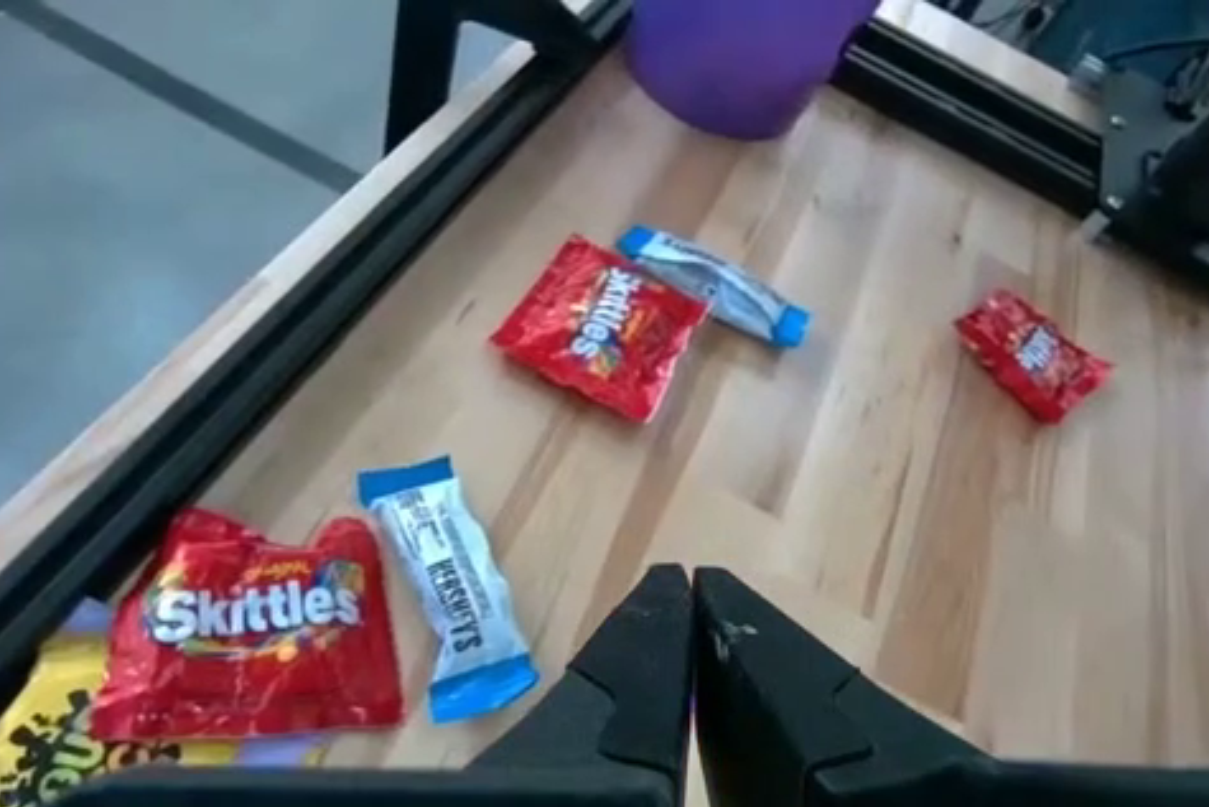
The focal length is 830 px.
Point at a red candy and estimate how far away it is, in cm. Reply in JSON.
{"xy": [596, 329], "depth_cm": 34.3}
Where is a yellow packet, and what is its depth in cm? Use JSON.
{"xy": [36, 754], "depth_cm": 20.7}
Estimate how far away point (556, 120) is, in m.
0.42
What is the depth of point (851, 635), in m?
0.31
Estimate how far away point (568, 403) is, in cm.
33.2
